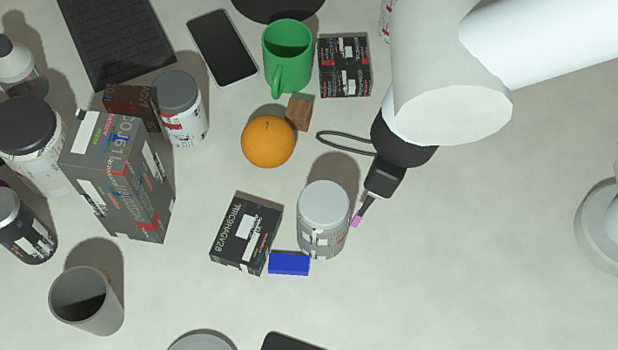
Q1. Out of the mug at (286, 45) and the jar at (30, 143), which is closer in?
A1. I'd say the jar.

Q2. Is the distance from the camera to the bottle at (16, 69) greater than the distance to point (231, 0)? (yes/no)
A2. No.

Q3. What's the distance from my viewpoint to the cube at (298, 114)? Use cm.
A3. About 89.1 centimeters.

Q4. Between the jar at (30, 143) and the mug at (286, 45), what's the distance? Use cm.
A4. Looks like 39.0 centimeters.

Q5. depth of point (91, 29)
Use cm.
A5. Roughly 97.6 centimeters.

